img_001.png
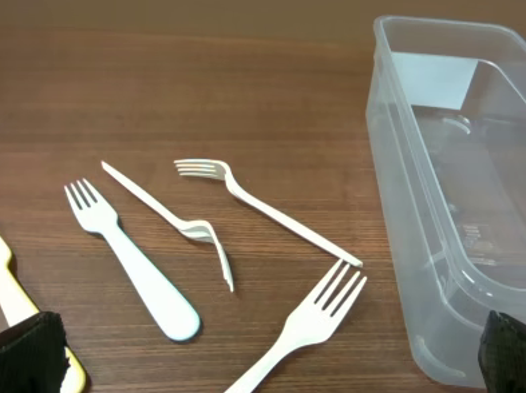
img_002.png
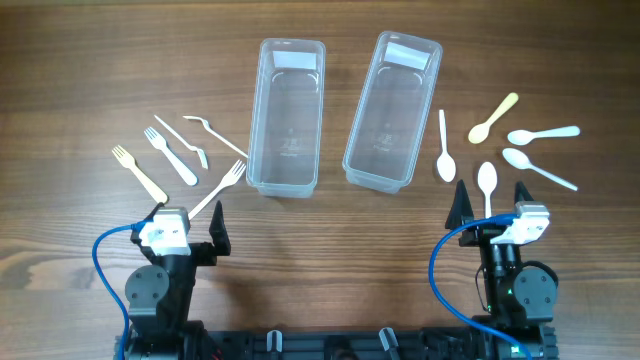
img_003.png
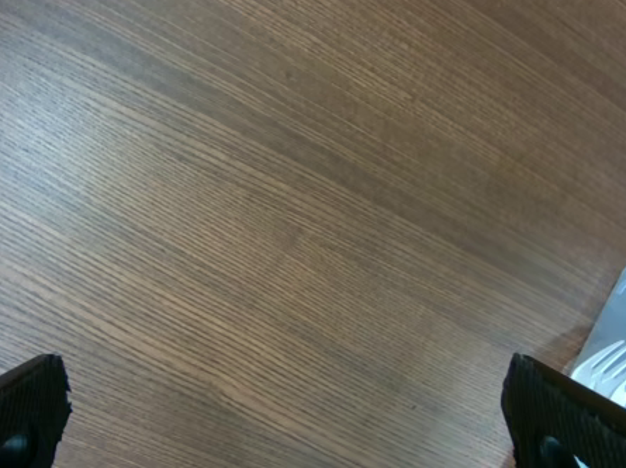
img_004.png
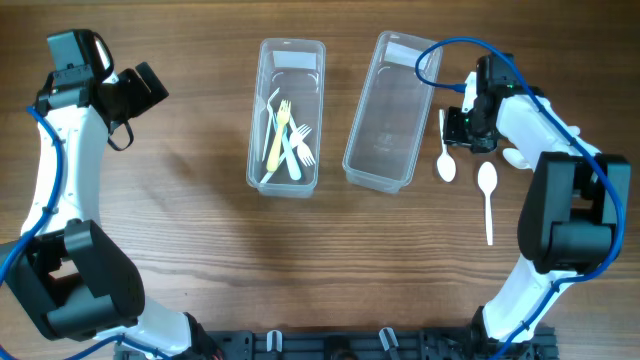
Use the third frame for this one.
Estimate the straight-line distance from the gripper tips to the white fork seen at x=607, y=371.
~0.293 m
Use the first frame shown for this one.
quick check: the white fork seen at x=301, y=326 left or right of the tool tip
right
